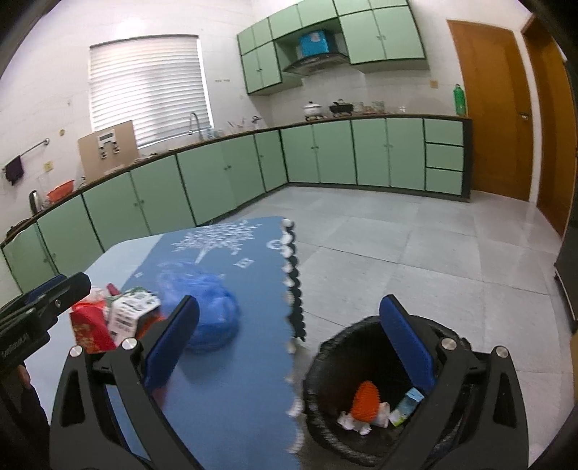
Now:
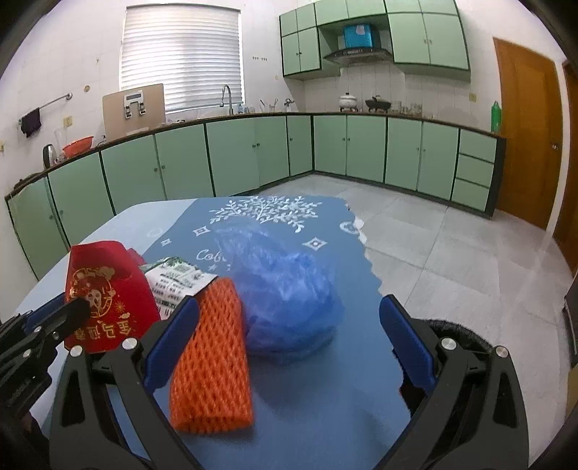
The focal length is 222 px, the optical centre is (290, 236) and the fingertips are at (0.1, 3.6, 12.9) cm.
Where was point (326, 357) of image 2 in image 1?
[230, 348]
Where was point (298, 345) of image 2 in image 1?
[204, 338]
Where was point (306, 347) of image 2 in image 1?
[215, 341]
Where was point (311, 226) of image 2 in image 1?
[246, 248]
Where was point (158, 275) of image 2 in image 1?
[120, 303]
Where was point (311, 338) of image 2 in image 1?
[216, 336]
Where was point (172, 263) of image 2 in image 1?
[134, 292]
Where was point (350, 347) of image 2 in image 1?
[250, 340]
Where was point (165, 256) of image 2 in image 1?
[133, 287]
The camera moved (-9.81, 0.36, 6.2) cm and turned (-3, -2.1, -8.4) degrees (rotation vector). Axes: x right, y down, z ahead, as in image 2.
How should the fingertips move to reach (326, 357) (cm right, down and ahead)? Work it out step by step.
Match in image 1: (230, 348)
Lens distortion: too large to triangulate
Depth by eye ≈ 15.1 cm
Right of the camera ≈ 2.8 cm
Down from the camera ≈ 9.3 cm
Offset = (right, down, depth) − fingertips = (2.8, 9.3, 15.1) − (0.1, 3.6, 12.9) = (2.7, 5.7, 2.2) cm
If I closed now, would that point be between the fingertips? no
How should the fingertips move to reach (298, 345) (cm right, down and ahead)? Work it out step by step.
Match in image 1: (204, 338)
Lens distortion: too large to triangulate
Depth by eye ≈ 14.2 cm
Right of the camera ≈ 0.6 cm
Down from the camera ≈ 7.6 cm
Offset = (right, down, depth) − fingertips = (0.6, 7.6, 14.2) − (0.1, 3.6, 12.9) = (0.5, 4.0, 1.3) cm
If I closed now, would that point be between the fingertips? no
